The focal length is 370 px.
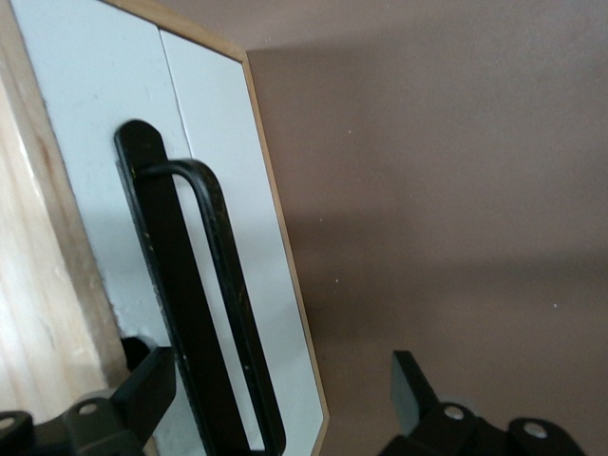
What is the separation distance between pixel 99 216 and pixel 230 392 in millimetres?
106

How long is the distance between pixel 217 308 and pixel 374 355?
18.8 cm

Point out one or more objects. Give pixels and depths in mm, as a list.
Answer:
- handle [223,275]: 163 mm

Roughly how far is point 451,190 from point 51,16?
25.5 cm

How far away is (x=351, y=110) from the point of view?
28.8cm

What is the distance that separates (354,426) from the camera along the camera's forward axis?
13.93 inches

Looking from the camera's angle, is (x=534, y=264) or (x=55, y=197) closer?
(x=55, y=197)

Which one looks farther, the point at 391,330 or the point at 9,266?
the point at 391,330

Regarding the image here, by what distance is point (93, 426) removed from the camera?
9.8 cm

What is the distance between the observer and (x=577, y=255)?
0.866 feet

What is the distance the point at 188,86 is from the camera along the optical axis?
0.22 metres

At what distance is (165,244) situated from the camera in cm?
16.5

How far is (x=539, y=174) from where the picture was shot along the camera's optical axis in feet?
0.85

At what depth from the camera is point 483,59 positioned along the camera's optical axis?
254 millimetres

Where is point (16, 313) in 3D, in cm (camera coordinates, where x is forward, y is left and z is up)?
(13.8, 10.9, -3.1)

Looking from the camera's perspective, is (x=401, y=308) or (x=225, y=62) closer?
(x=225, y=62)

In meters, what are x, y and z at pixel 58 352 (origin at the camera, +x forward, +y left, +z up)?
(0.135, 0.092, -0.045)

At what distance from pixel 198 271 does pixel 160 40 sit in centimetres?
12.6
